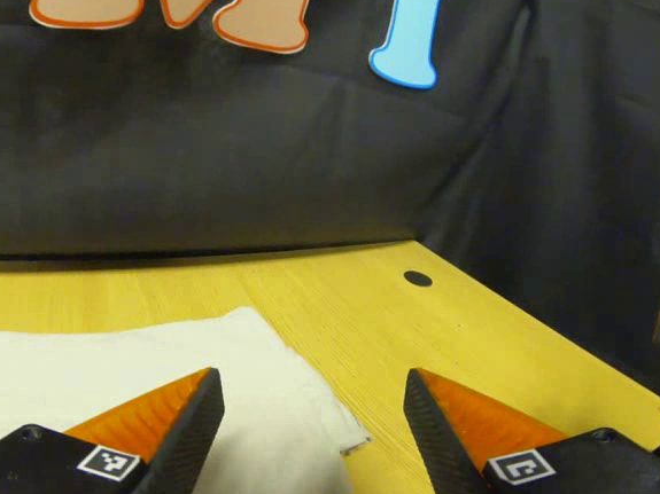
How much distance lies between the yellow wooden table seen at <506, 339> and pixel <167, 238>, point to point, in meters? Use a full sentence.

The segment joining the yellow wooden table seen at <506, 339> and pixel <167, 238> has a length of 0.517 m.

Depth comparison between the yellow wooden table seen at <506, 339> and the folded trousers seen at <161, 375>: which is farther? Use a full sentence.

Of the two, the yellow wooden table seen at <506, 339> and the folded trousers seen at <161, 375>, the farther is the yellow wooden table.

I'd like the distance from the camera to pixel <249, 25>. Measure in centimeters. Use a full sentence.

The z-distance from the camera to pixel <249, 25> is 33.4 cm.

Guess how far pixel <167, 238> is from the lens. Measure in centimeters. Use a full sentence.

The range from the camera to pixel <167, 238> is 43.3 cm.

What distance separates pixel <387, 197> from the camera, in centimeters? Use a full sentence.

Relative to the camera, pixel <387, 197> sits at a depth of 65.3 cm.

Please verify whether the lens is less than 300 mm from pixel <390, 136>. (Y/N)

N

